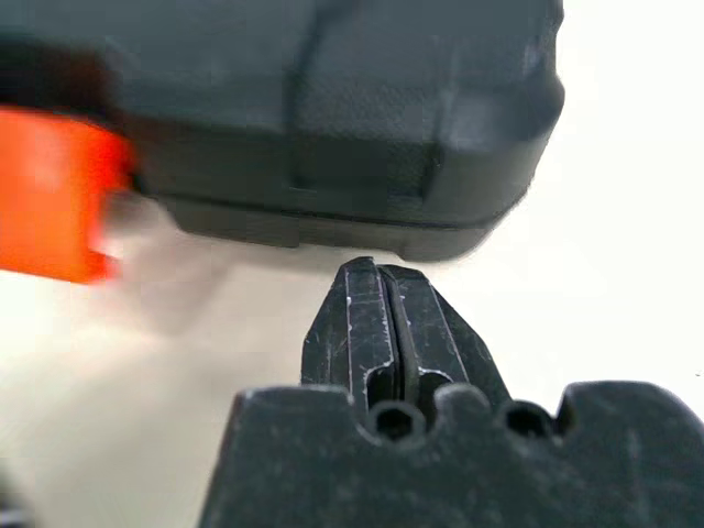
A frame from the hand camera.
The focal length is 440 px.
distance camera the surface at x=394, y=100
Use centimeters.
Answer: It's 8.4 cm away.
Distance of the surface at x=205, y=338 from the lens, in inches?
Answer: 5.0 in, roughly.
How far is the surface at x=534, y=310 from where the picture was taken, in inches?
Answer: Estimated at 5.1 in.
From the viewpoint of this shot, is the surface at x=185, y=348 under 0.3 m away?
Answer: Yes.
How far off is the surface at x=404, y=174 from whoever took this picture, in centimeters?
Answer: 9.1 cm from the camera.
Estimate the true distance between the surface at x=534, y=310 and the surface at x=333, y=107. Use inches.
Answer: About 3.4 in.
